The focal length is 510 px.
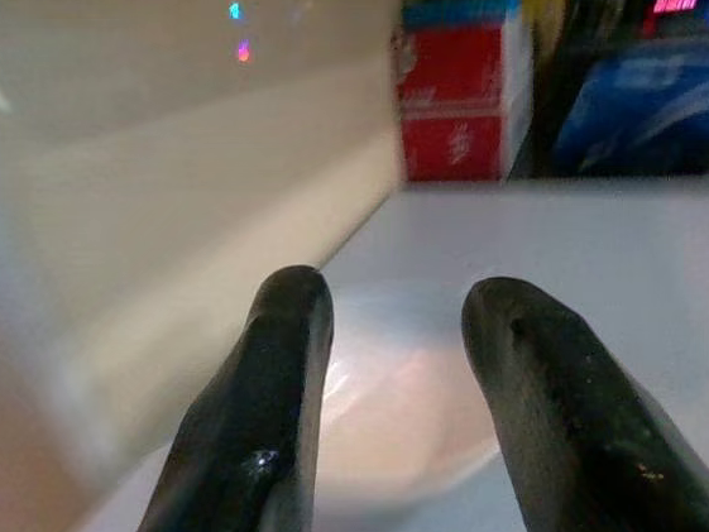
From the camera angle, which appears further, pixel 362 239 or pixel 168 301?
pixel 362 239

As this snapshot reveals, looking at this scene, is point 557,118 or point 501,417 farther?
point 557,118

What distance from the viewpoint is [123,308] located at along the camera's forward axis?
306mm

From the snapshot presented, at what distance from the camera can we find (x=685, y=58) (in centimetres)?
79.3

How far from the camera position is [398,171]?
28.78 inches

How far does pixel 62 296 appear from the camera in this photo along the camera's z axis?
27.1 cm

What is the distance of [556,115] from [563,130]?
0.031 m

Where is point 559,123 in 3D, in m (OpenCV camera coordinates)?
(0.328, -0.229, 0.816)

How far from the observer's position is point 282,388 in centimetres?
6.2

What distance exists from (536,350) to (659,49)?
949 millimetres

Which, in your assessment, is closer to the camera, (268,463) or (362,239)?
(268,463)

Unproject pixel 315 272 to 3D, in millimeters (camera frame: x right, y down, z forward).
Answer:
(-7, 1, 96)

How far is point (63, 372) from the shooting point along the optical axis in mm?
273

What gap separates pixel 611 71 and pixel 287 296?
35.16 inches

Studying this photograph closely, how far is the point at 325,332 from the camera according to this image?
8.3 cm

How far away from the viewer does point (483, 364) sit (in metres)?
0.090

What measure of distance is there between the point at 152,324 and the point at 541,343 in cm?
29.9

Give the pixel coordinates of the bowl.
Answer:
(398,401)
